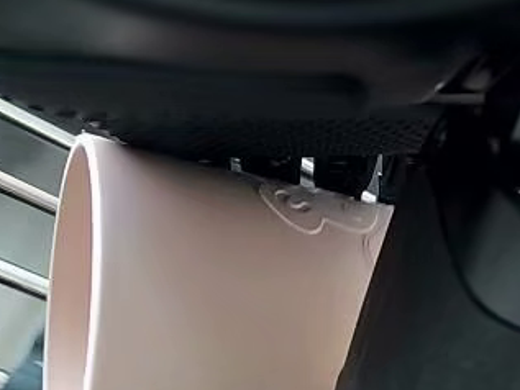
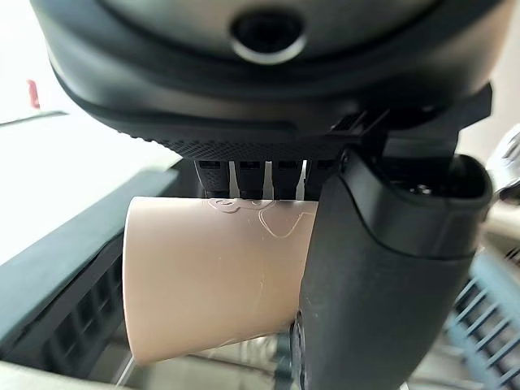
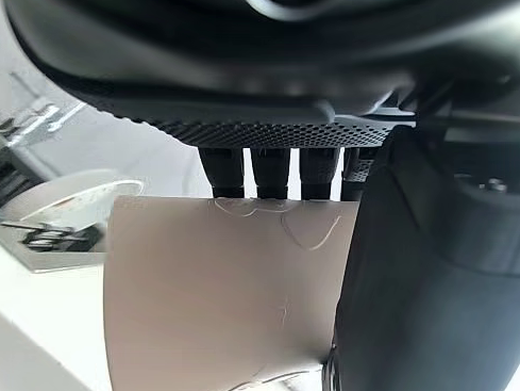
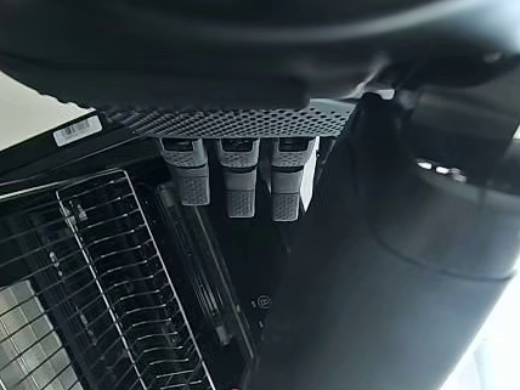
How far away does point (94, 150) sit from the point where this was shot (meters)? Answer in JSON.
{"answer_m": 0.414}
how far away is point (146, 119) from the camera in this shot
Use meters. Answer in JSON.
{"answer_m": 0.097}
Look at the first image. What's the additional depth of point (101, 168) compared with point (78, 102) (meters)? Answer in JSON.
{"answer_m": 0.028}
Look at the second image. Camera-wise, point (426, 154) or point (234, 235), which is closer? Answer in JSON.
{"answer": "point (426, 154)"}
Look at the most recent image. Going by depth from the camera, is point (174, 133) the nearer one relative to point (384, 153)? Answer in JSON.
{"answer": false}
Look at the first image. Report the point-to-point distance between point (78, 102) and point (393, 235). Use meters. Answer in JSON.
{"answer_m": 0.049}
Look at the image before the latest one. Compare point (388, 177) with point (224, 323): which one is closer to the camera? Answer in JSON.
{"answer": "point (388, 177)"}
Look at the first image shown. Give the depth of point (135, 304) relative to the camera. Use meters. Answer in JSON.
{"answer_m": 0.097}
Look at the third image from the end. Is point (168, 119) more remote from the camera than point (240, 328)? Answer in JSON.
{"answer": false}
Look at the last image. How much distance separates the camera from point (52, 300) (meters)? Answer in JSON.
{"answer_m": 0.477}
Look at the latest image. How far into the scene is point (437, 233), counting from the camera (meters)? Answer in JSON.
{"answer_m": 0.063}
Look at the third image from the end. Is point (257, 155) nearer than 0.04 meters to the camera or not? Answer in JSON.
{"answer": false}
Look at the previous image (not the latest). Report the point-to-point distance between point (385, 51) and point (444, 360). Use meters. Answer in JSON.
{"answer_m": 0.064}
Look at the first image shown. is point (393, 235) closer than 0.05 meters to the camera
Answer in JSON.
{"answer": false}
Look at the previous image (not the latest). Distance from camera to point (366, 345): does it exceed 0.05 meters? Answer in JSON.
{"answer": true}
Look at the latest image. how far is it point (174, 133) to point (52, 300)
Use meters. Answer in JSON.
{"answer_m": 0.465}
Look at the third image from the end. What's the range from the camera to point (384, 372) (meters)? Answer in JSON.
{"answer_m": 0.078}
